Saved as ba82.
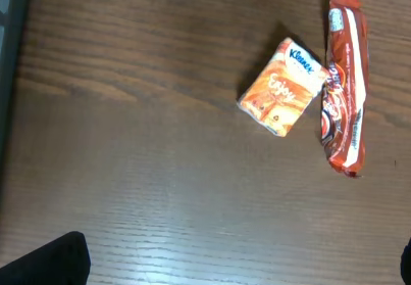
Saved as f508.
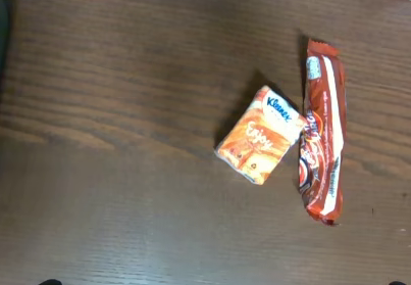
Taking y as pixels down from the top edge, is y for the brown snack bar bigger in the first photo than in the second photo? no
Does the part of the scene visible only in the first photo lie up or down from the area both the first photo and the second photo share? down
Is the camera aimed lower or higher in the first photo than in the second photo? lower
